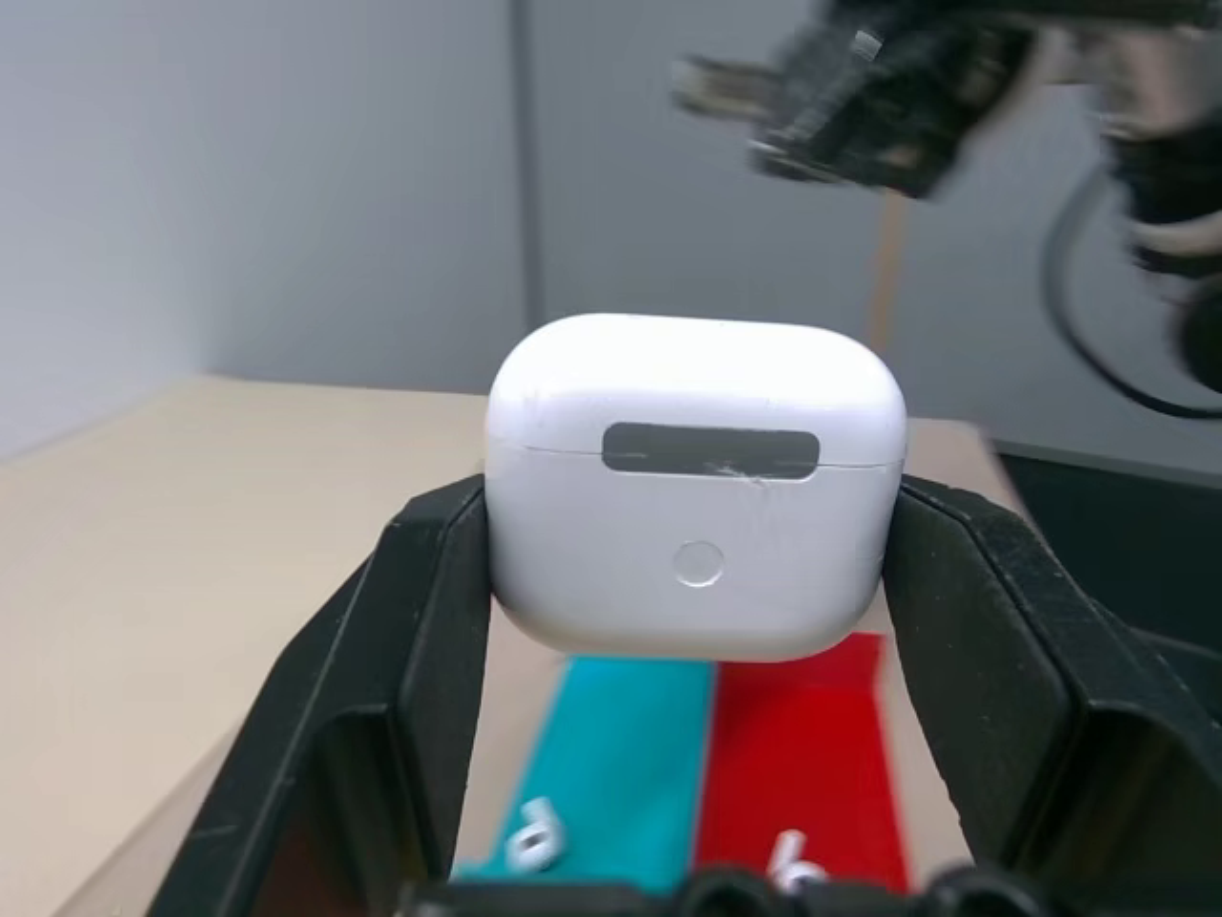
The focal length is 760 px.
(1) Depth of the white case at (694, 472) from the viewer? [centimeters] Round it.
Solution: 9 centimeters.
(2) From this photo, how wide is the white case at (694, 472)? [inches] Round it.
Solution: 2 inches.
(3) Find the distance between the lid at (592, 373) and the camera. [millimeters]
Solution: 85 millimeters.
